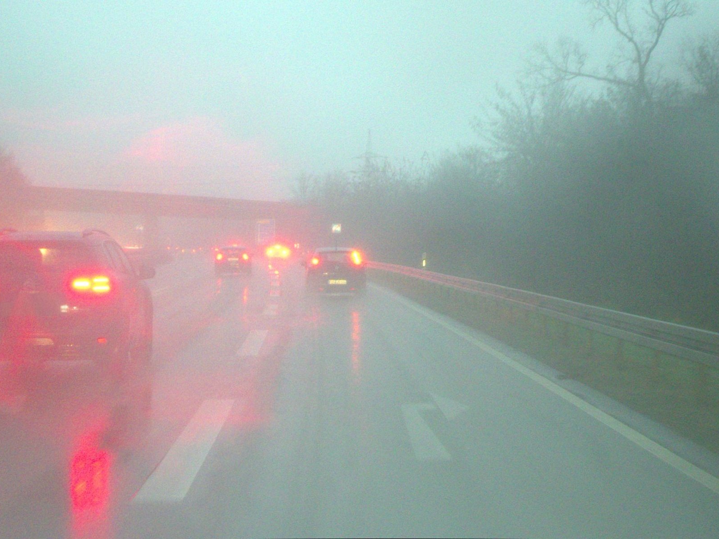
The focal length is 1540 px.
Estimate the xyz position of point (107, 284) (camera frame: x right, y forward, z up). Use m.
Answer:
(-2.51, 15.39, -0.15)

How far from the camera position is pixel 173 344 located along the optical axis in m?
15.5

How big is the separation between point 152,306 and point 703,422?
5.63 meters

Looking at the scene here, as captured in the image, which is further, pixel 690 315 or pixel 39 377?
pixel 690 315

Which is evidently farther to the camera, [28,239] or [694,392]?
[694,392]

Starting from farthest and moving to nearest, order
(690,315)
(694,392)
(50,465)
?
1. (690,315)
2. (694,392)
3. (50,465)

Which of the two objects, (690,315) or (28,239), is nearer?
(28,239)

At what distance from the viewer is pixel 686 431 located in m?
12.9

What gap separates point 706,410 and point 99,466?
5912mm

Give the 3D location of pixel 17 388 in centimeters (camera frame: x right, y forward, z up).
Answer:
(-340, 1535, -117)

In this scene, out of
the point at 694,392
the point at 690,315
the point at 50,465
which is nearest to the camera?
the point at 50,465

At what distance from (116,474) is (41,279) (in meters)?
2.06

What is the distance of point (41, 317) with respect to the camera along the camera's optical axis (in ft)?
50.1

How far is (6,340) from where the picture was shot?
597 inches

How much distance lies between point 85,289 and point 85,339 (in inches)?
19.2

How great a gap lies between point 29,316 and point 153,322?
3.99 ft

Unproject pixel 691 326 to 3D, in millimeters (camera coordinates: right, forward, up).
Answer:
(8681, 40097, -1473)

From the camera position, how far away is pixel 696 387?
1661 cm

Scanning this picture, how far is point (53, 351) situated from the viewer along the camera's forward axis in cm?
1527

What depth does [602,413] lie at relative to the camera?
14.3m

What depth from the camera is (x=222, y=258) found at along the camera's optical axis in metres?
71.6

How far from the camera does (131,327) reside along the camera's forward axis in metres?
15.4

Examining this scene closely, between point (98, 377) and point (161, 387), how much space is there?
2.04 ft
